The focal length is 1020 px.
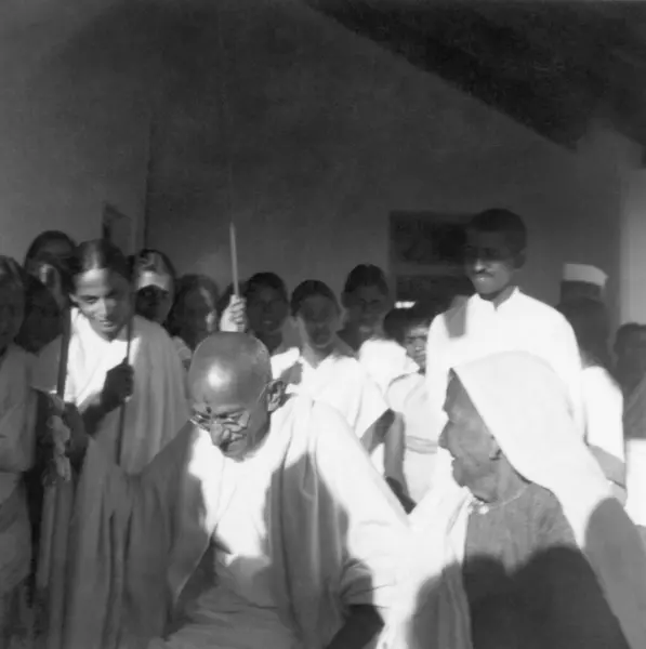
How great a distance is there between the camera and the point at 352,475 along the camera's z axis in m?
2.45

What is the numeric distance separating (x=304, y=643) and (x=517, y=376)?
3.02 ft

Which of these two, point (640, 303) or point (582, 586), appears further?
point (640, 303)

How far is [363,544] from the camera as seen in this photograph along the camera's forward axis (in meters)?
2.44

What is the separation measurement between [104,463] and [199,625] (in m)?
0.50

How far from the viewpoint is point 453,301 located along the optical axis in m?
2.86

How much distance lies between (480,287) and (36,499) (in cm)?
137

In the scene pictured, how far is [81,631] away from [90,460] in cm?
46

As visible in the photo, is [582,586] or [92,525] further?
[92,525]

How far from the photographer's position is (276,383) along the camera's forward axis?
2.48 metres

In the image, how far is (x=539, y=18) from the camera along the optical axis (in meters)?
2.88

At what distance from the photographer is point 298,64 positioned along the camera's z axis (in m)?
2.97

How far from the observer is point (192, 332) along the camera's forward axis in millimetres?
3045

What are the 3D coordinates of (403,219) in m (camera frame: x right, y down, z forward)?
(0.23, -0.30, 2.90)

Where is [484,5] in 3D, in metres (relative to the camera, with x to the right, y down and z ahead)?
(0.46, -0.90, 2.89)

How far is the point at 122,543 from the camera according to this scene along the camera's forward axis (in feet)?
8.59

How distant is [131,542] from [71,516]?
216 mm

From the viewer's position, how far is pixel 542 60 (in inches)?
113

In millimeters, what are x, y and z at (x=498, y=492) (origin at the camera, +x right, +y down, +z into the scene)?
(368, 353, 2137)

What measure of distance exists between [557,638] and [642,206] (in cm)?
130

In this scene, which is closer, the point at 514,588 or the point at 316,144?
the point at 514,588
